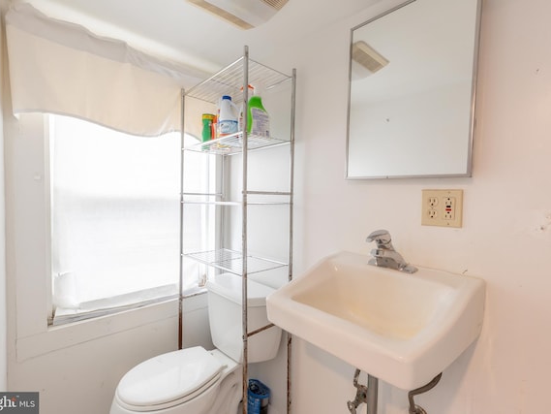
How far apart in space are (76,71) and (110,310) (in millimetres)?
1162

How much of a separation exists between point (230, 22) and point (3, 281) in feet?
4.47

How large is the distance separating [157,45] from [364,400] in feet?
6.24

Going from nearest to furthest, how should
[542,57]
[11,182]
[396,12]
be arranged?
[542,57] → [396,12] → [11,182]

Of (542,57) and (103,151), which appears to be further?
(103,151)

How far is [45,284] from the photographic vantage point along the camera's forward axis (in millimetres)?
1184

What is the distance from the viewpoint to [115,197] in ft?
4.57

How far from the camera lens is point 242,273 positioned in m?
1.13

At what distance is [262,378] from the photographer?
1.50 meters

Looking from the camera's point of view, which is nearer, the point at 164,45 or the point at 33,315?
the point at 33,315

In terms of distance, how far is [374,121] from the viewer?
3.25ft

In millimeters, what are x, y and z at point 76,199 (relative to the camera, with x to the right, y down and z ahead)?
(-965, -38, 1292)

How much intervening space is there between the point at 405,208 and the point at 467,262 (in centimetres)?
25

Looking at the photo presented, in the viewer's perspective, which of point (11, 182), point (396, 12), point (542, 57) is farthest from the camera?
point (11, 182)

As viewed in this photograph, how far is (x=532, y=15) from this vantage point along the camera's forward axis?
688mm

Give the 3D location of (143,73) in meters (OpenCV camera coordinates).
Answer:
(-0.68, -0.70, 1.37)

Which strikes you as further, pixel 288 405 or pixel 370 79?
pixel 288 405

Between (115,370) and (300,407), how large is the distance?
963 mm

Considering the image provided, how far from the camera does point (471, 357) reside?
31.2 inches

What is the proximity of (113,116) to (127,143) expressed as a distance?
0.53 ft

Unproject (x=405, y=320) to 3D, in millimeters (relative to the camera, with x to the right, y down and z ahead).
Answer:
(425, 370, 838)

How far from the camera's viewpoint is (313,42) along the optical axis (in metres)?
1.22

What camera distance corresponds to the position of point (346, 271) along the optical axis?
0.99 metres
